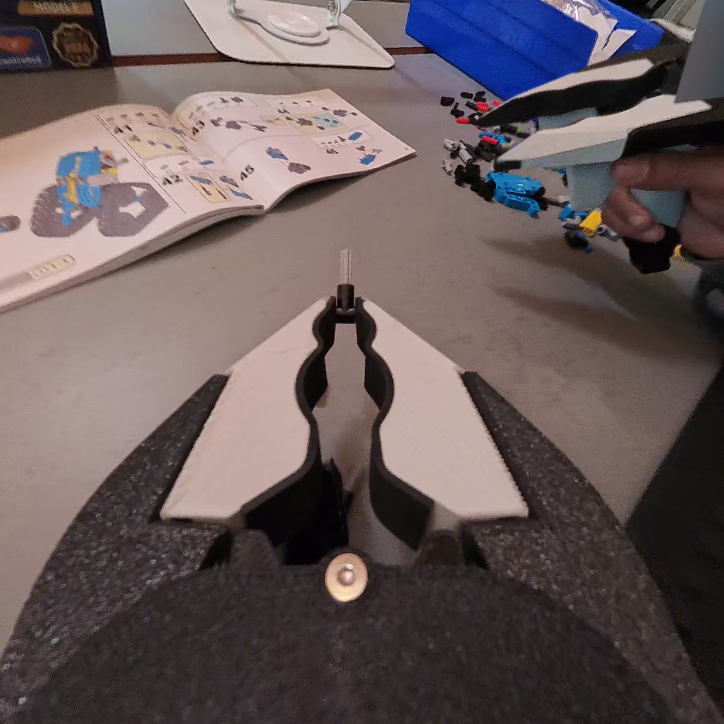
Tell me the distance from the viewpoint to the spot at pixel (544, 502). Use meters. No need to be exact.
Somewhere near 0.07 meters.

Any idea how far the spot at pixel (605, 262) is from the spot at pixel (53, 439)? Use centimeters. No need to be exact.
My estimate is 41 centimeters.

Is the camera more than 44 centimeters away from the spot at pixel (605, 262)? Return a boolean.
False

